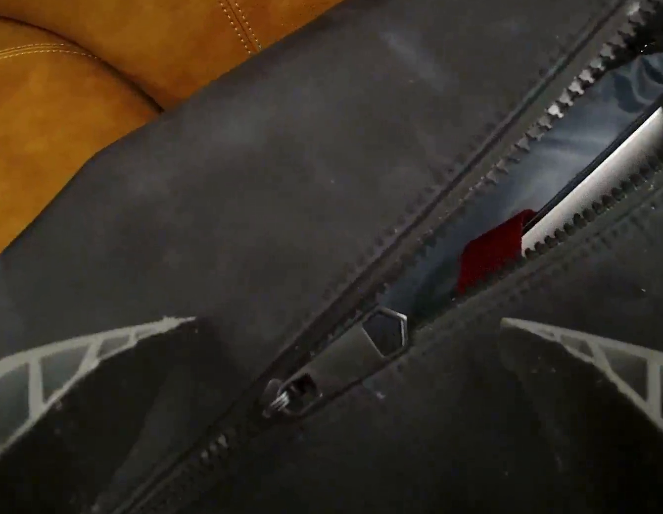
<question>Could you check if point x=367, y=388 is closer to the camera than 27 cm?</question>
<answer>yes</answer>
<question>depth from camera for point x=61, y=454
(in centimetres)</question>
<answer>7.6</answer>
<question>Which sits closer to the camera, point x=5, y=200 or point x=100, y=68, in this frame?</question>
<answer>point x=5, y=200</answer>
